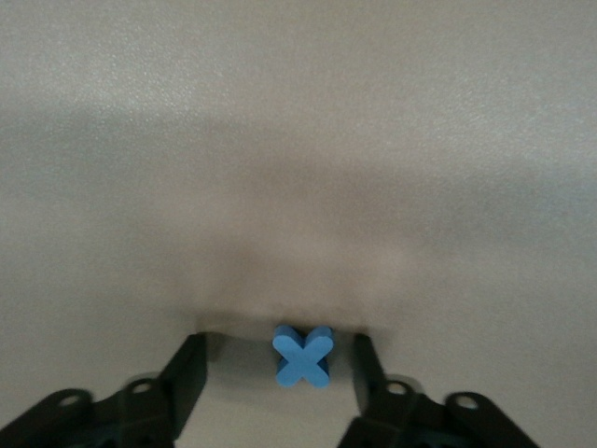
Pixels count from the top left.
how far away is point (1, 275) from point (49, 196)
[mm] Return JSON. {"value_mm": 43}
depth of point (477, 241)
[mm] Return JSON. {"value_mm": 138}
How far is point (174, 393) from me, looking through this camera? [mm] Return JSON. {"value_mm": 120}
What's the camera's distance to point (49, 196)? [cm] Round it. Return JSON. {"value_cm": 14}
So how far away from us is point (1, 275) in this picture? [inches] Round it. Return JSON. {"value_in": 6}
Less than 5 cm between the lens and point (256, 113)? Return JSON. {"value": false}
